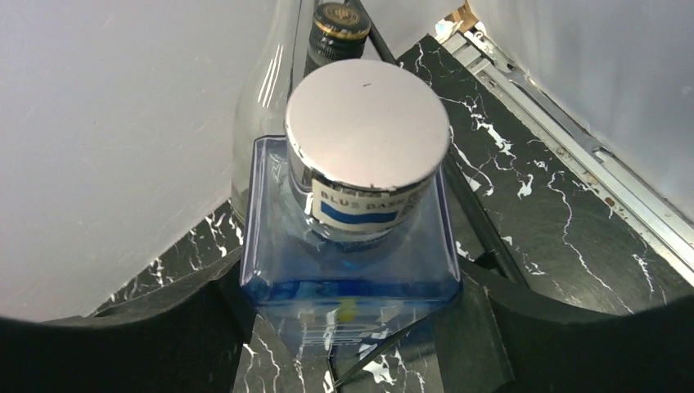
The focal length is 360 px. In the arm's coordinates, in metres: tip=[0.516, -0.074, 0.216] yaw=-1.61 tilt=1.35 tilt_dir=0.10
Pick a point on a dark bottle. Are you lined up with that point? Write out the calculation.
Dark bottle: pixel (340, 28)
Where the gripper would land, going straight down: (454, 304)
Offset right in the picture ≈ 0.017 m (measured parallel to the ground, though from here the point appears left of the landing spot)
Offset up in the picture ≈ 0.098 m
Picture right, in the arm's axes = (cos(yaw), sin(yaw)) = (cos(-1.61), sin(-1.61)) = (-0.039, -0.999)
Picture up, in the arm's axes = (-sin(yaw), cos(yaw)) = (0.999, -0.039)
Move = offset right · picture right + offset up · picture up = 0.017 · (-0.039, -0.999) + 0.098 · (0.999, -0.039) = (0.097, -0.021) m
New position = tip + move = (0.516, -0.074) + (0.097, -0.021) = (0.613, -0.095) m
Length of the move = √(0.097² + (-0.021)²) = 0.099 m
Lined up (within 0.02 m)? 0.099 ≥ 0.02, so no
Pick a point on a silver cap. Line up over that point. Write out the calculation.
Silver cap: pixel (367, 119)
Where the gripper would land, going straight down: (454, 304)
Offset right in the picture ≈ 0.050 m (measured parallel to the ground, though from here the point appears left of the landing spot)
Offset up in the picture ≈ 0.001 m
Picture right, in the arm's axes = (cos(yaw), sin(yaw)) = (cos(-1.61), sin(-1.61)) = (-0.039, -0.999)
Picture up, in the arm's axes = (-sin(yaw), cos(yaw)) = (0.999, -0.039)
Move = offset right · picture right + offset up · picture up = 0.050 · (-0.039, -0.999) + 0.001 · (0.999, -0.039) = (-0.001, -0.050) m
New position = tip + move = (0.516, -0.074) + (-0.001, -0.050) = (0.515, -0.124) m
Length of the move = √((-0.001)² + (-0.050)²) = 0.050 m
Lined up to begin with (within 0.02 m)? 0.050 ≥ 0.02, so no
